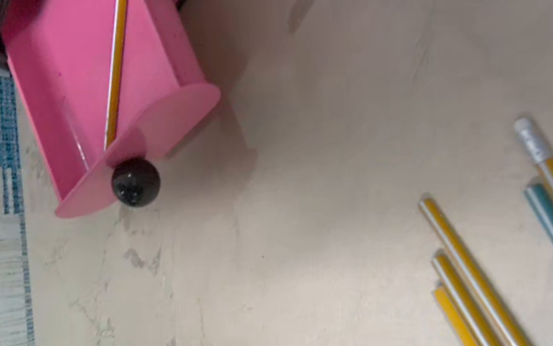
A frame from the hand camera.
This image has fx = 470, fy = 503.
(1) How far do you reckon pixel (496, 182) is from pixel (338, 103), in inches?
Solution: Somewhere around 4.0 in.
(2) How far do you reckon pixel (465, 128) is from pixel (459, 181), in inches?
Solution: Somewhere around 0.9 in.
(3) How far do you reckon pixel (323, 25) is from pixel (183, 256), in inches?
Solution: Somewhere around 8.3 in.
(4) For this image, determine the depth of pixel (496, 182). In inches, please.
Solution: Roughly 8.3 in from the viewpoint.
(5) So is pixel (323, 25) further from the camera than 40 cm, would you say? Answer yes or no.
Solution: No.
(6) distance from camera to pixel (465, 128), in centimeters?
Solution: It's about 22.3 cm away.
